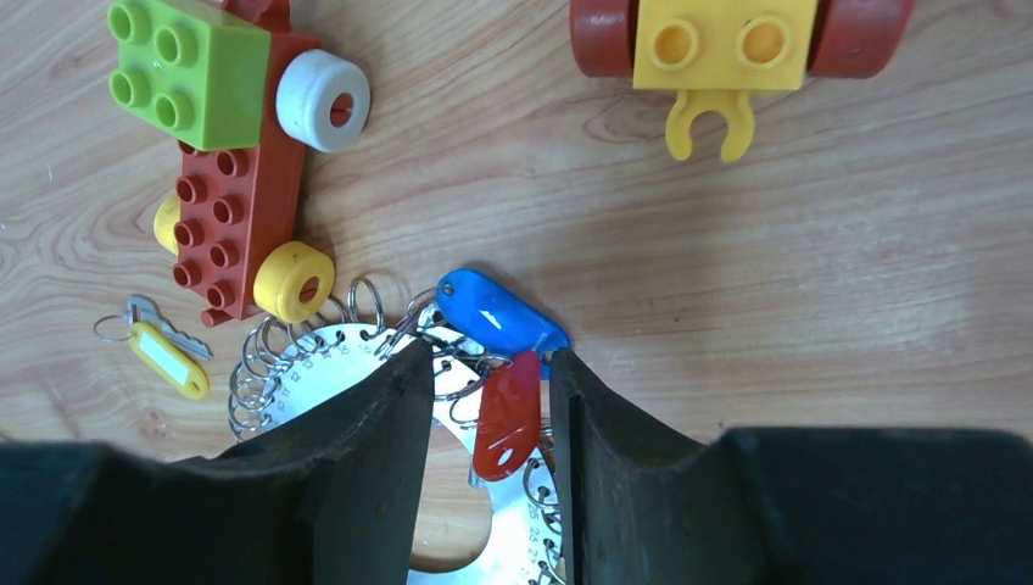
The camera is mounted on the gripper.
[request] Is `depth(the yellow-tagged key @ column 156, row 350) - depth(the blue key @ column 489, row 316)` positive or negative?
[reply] positive
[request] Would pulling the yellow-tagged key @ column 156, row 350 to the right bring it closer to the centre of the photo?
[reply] yes
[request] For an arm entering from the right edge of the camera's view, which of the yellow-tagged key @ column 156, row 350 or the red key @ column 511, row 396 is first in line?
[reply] the red key
